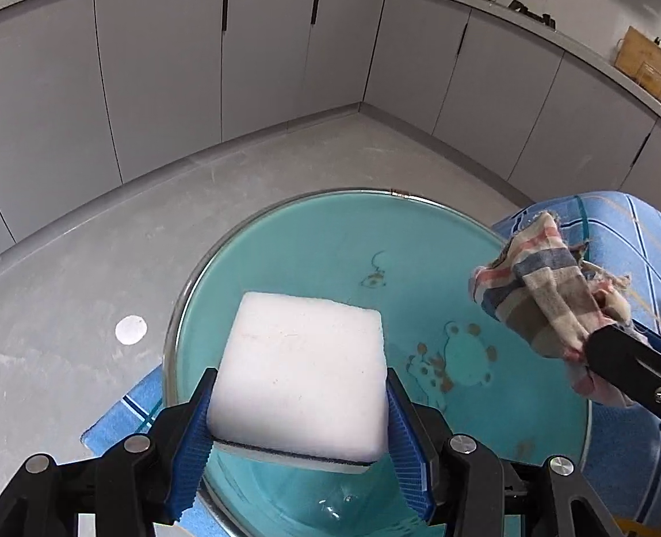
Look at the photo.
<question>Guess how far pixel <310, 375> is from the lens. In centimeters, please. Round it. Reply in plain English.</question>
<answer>In this image, the depth of pixel <310, 375> is roughly 10 centimeters.</answer>
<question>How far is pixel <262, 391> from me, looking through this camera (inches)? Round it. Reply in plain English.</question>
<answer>The depth of pixel <262, 391> is 4 inches.</answer>
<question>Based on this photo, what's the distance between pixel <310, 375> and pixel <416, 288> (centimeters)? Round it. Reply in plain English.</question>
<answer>The straight-line distance between pixel <310, 375> and pixel <416, 288> is 18 centimeters.</answer>
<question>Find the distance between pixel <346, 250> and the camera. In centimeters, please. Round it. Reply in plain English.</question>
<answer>The camera is separated from pixel <346, 250> by 25 centimeters.</answer>
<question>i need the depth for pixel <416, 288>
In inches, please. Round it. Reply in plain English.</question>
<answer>The depth of pixel <416, 288> is 11 inches.</answer>
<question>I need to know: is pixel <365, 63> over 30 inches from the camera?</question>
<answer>yes</answer>
